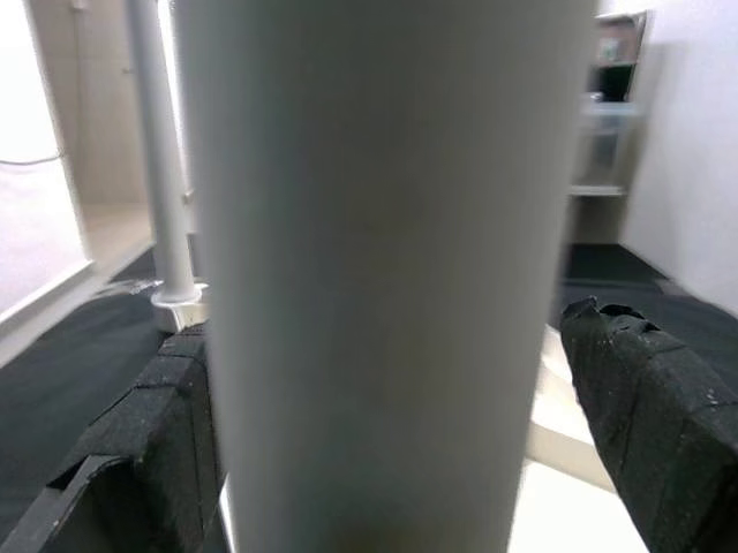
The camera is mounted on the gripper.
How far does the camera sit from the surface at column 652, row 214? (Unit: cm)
81.6 cm

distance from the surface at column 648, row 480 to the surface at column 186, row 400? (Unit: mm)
72 mm

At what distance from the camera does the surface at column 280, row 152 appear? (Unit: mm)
54 mm

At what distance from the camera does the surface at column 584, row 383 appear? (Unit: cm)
9.3 cm

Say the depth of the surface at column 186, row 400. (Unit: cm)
7.1 cm

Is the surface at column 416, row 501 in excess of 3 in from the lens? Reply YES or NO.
NO

